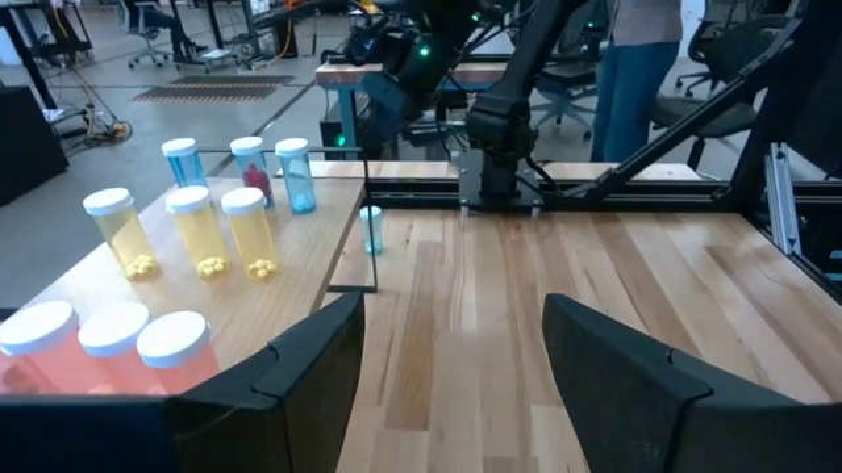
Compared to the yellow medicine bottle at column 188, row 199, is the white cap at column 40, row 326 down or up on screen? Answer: down
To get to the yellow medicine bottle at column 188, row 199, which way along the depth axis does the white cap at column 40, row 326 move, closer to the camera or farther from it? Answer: farther
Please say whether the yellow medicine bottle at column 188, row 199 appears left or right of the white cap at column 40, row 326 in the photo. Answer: right
